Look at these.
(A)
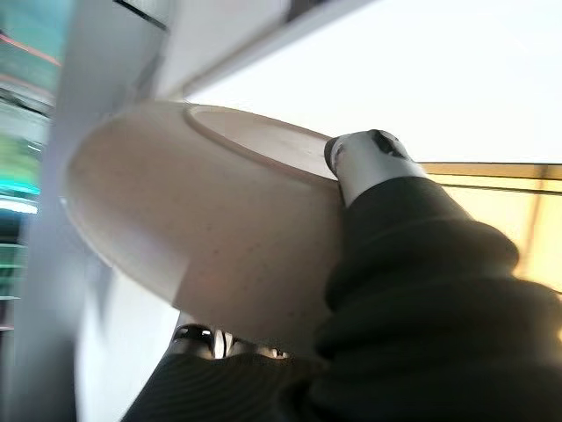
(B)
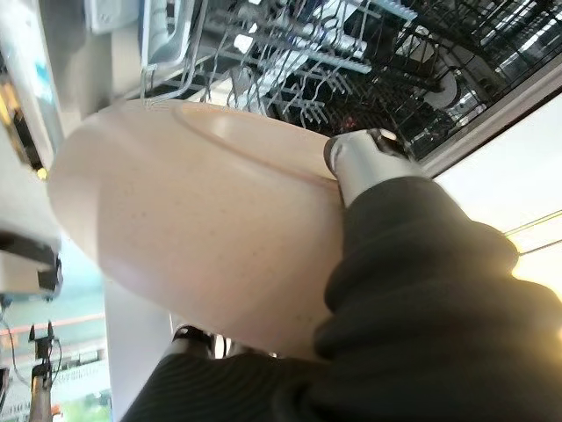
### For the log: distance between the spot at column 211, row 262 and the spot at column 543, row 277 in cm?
approx. 82.5 cm

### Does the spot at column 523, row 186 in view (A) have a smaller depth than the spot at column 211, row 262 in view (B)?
no

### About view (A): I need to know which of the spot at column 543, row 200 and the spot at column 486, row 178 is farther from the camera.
the spot at column 486, row 178

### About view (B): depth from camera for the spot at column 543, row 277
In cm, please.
approx. 61.0 cm

